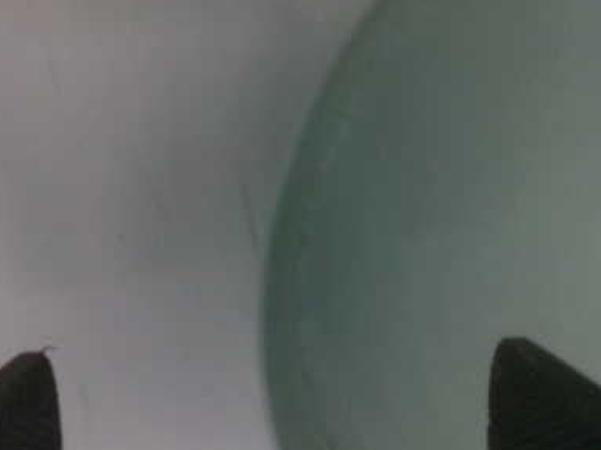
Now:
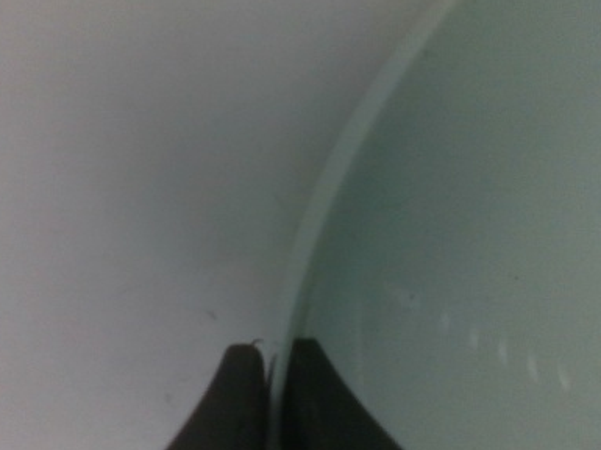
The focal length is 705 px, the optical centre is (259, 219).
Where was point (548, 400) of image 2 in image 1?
out of view
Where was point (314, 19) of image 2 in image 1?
out of view
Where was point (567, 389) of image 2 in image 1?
out of view
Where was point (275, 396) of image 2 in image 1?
on the gripper
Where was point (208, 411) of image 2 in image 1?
on the gripper
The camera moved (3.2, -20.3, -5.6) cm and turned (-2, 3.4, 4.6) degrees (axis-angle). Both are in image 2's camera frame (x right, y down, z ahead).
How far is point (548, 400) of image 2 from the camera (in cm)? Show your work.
Match in image 1: out of view, so can't triangulate
Depth ≈ 13.9 cm
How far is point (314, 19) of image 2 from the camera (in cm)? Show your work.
Match in image 1: out of view, so can't triangulate
Depth ≈ 13.2 cm
